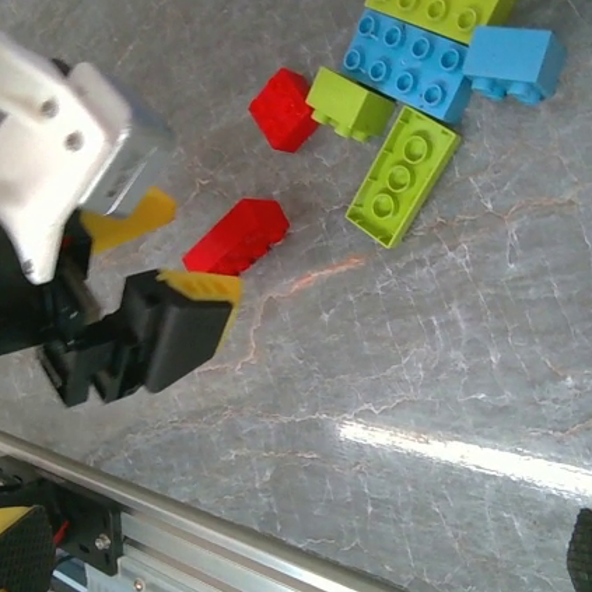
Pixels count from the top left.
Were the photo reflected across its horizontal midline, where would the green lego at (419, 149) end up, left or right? Right.
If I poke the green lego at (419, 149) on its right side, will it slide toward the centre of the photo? Yes.
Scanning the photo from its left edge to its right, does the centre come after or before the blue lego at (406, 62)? Before.
